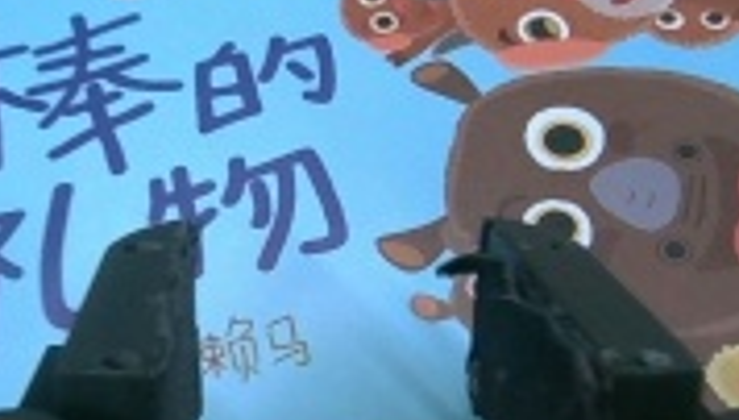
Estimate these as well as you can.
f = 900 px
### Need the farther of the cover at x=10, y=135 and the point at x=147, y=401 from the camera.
The cover at x=10, y=135

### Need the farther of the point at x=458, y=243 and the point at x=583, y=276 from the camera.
The point at x=458, y=243

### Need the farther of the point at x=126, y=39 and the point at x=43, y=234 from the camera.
The point at x=126, y=39

